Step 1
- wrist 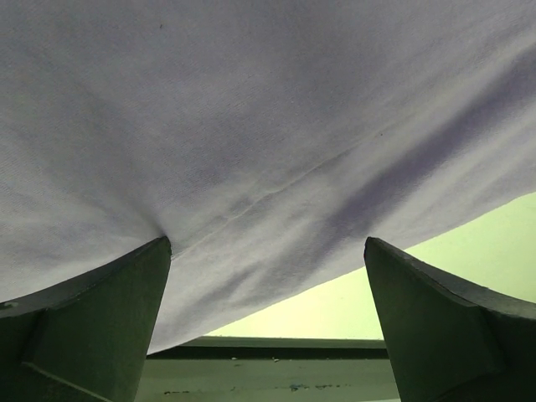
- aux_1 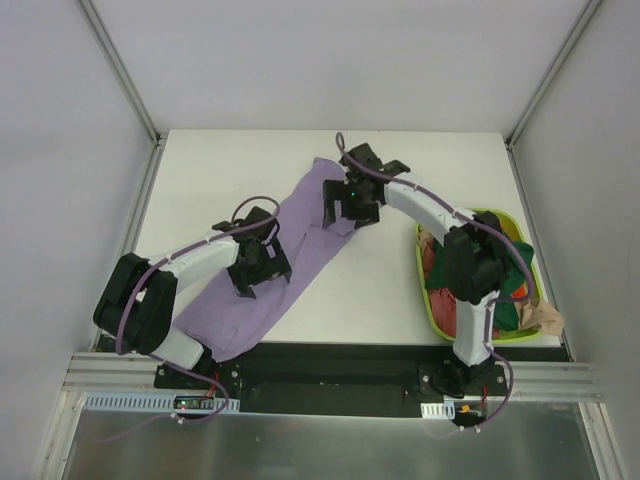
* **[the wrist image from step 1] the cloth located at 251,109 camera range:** 11.3cm
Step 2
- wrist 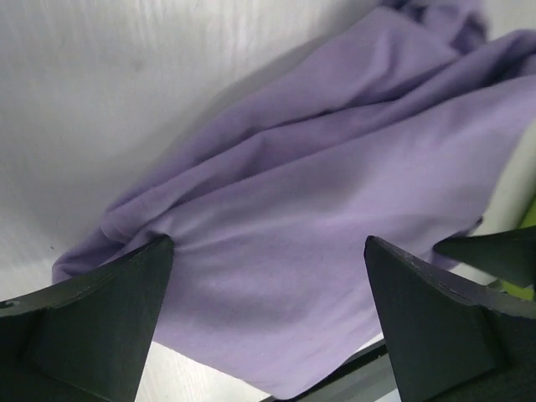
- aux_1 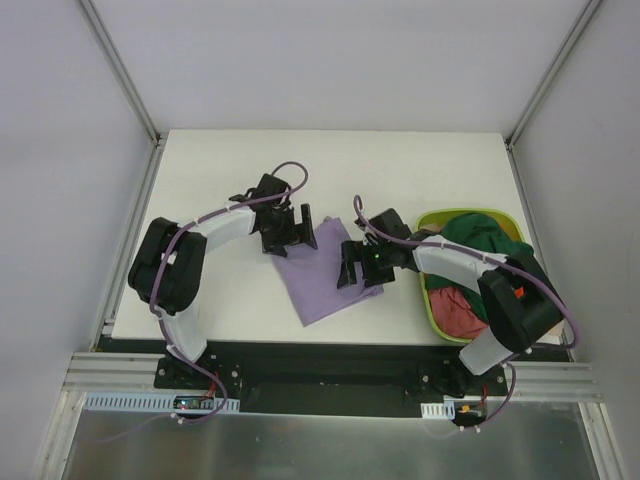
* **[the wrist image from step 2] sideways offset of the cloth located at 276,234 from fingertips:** 0.7cm right
